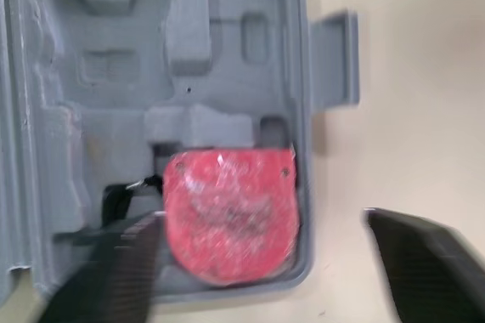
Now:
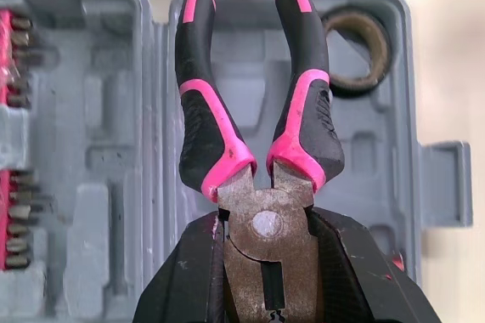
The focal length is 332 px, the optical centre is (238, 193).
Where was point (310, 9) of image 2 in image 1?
out of view
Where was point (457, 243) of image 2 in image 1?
[352, 137]
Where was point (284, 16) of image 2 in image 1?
out of view
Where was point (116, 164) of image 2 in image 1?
out of view
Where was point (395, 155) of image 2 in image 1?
[286, 35]
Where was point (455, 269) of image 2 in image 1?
[351, 163]
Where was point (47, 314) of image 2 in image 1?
out of view
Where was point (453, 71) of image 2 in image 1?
out of view
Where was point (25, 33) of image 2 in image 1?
out of view
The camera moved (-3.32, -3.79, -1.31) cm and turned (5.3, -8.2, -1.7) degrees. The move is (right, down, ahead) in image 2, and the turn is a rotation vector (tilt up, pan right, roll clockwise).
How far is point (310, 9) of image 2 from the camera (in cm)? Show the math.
Same point in image 1: out of view, so can't triangulate
Depth by eye ≈ 11.9 cm
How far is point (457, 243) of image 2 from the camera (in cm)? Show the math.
Same point in image 1: (352, 137)
Lens distortion: small
Corrected for the turn = (352, 137) rotated by (-5.3, 8.2, 1.7) degrees = (408, 170)
Disparity in y = 170 - 243 = -73 px
Pixels from centre = 170 - 193 = -23 px
Depth = (focal length × move down - pixels from centre × move ahead) / disparity = (332 × (-3.79) - (-23) × (-1.31)) / (-73) = (-1258.28 - 30.13) / (-73) = -1288.41 / (-73) = 17.6 cm
